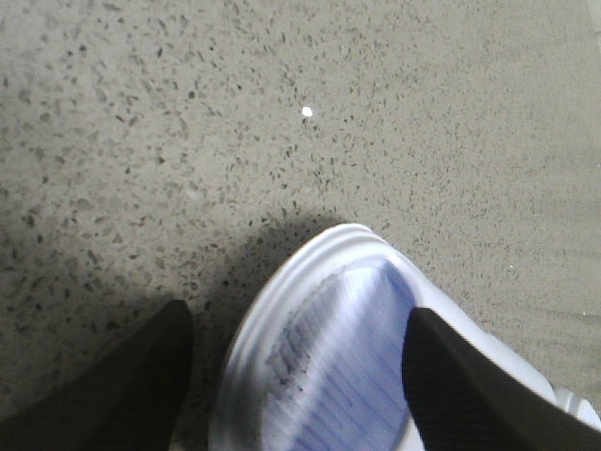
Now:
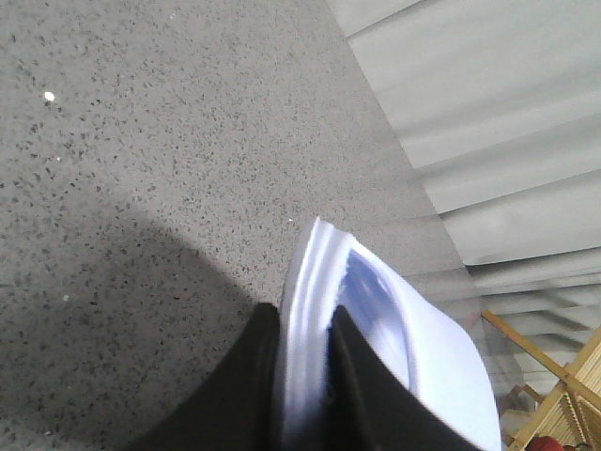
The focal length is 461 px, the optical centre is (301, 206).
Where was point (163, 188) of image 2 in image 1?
[397, 225]
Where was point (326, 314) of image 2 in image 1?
moved
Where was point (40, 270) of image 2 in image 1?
hidden
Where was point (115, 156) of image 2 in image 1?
[358, 186]
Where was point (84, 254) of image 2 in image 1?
hidden
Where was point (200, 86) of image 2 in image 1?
[449, 97]
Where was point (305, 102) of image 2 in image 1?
[546, 116]
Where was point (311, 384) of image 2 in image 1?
moved
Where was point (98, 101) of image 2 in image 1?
[351, 118]
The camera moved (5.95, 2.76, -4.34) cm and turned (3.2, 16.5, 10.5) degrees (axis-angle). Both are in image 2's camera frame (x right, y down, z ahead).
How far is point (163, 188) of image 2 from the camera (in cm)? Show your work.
Same point in image 1: (397, 225)
Lens distortion: small
With the camera's turn undone = (397, 225) rotated by (-3.2, -16.5, -10.5) degrees = (268, 245)
Shift in x = 268 - 163 = 105 px
Pixels from centre = 268 - 301 = -33 px
Depth = (focal length × move right - pixels from centre × move ahead) / shift = (461 × 5.95 - (-33) × (-4.34)) / 105 = (2742.95 - 143.22) / 105 = 2599.73 / 105 = 24.8 cm
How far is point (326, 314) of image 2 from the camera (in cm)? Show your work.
Same point in image 1: it moved, so can't triangulate
Estimated depth ≈ 10.3 cm
